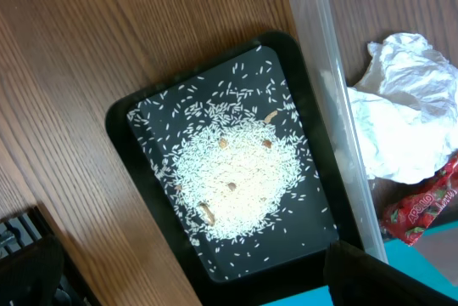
Are my finger tips less than 20 inches off from the black tray seen at column 294, row 276? yes
Please tell me the depth of the red snack wrapper as seen from the camera. Measure in inches. Reply in plain English. Maybe 10.7 inches.
left or right to line up w/ the red snack wrapper? Reply in plain English. Right for the red snack wrapper.
